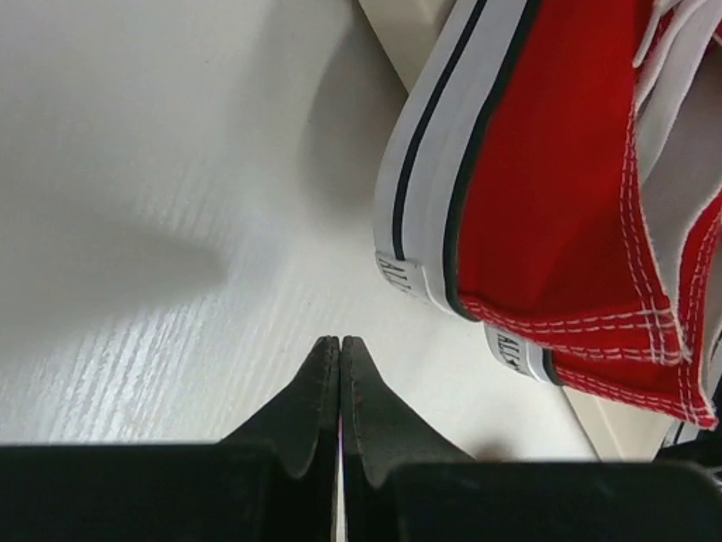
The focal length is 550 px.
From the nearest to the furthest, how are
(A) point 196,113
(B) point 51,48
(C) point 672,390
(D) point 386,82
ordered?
(B) point 51,48 < (A) point 196,113 < (C) point 672,390 < (D) point 386,82

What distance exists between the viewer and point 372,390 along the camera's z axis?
0.338 feet

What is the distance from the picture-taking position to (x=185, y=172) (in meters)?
0.145

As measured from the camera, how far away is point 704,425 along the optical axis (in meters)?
0.163

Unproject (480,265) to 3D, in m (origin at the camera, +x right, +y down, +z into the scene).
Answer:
(0.028, -0.001, 0.132)

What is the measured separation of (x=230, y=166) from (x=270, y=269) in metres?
0.036

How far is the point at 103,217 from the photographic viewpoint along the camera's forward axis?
134mm

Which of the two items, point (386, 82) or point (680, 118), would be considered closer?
point (680, 118)

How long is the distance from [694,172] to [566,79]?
0.044 m

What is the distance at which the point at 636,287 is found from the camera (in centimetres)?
11.9

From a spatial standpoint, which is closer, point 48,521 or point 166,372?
point 48,521

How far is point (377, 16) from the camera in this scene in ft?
0.519

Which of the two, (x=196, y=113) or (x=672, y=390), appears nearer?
(x=196, y=113)

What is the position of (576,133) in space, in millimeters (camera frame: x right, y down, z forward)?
(49, -31, 127)

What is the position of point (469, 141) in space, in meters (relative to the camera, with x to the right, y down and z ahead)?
(0.024, -0.029, 0.126)

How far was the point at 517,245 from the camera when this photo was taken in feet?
0.423

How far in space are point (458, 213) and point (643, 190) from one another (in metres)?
0.050

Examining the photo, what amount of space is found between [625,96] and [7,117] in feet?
0.449

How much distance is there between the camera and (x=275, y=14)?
0.491 feet

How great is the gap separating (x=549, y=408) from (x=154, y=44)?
1.013 ft

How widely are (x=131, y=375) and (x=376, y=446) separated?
9.9 centimetres

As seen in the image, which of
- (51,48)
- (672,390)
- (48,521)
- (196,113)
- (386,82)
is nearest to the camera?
(48,521)

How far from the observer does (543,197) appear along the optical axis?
0.418ft
